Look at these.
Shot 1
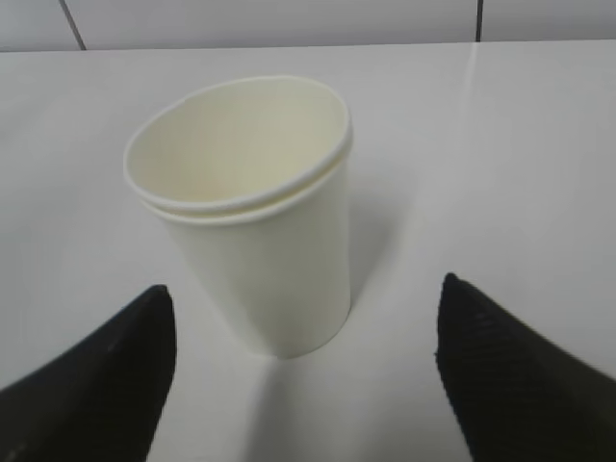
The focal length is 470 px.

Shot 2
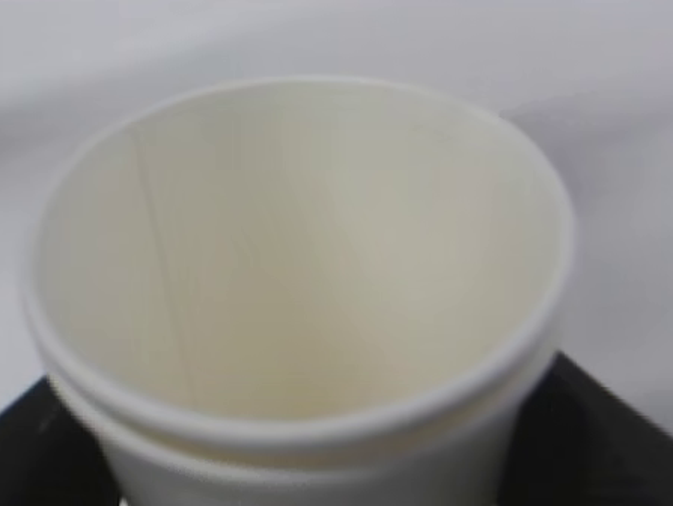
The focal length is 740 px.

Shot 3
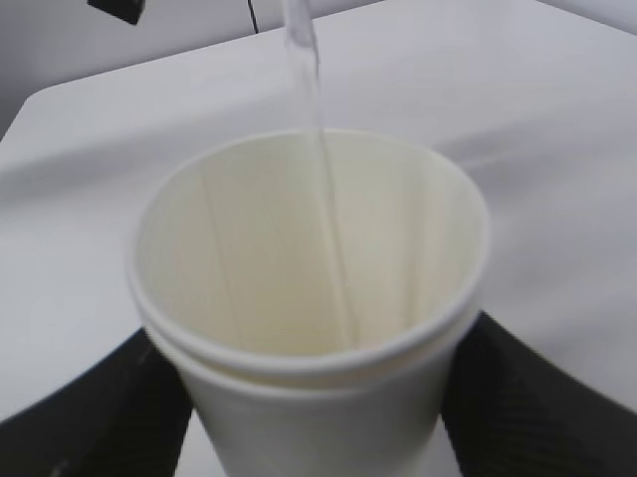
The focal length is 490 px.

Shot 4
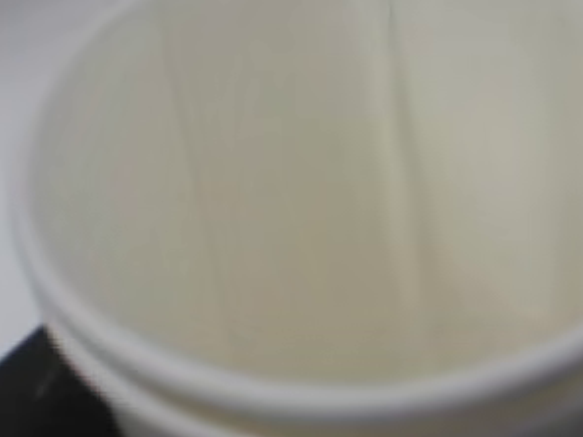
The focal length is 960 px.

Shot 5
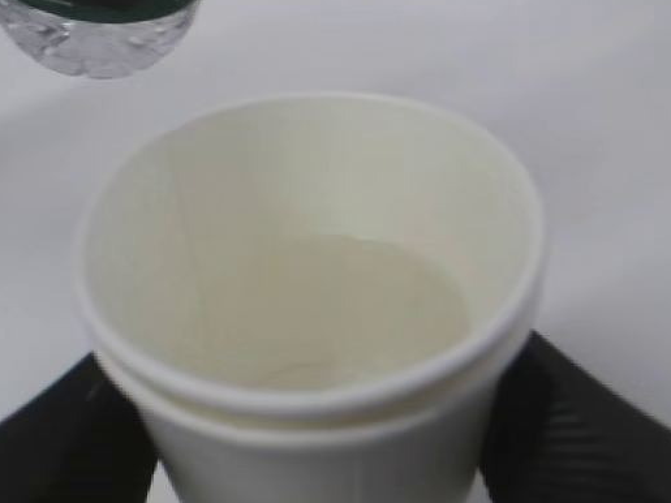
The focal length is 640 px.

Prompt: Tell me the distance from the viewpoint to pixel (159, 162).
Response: 10.4 centimetres

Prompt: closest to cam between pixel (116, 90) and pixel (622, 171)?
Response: pixel (622, 171)

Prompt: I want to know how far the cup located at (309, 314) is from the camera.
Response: 13.1 centimetres

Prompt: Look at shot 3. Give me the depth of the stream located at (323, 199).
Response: 11.8 centimetres

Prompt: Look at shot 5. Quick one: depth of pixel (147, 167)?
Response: 10.2 centimetres

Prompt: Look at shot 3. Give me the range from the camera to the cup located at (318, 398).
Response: 6.9 centimetres

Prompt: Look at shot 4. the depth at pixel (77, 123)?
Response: 10.3 centimetres

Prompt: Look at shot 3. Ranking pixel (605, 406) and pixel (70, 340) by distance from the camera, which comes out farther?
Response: pixel (70, 340)

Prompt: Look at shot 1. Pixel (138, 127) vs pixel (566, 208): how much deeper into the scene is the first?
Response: 13.3 centimetres

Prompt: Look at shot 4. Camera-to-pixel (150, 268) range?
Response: 11.3 centimetres

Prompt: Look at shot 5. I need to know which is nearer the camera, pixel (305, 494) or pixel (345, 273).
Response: pixel (305, 494)

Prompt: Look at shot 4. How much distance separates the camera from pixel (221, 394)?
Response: 7.2 centimetres

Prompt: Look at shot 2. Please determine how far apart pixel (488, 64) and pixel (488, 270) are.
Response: 33.1 centimetres

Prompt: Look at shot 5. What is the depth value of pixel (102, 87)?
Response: 46.2 centimetres

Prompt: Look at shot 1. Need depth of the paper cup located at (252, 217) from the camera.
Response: 12.9 centimetres

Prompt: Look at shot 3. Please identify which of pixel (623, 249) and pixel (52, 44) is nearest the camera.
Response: pixel (623, 249)

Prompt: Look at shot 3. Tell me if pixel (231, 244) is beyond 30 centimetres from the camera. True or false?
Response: false

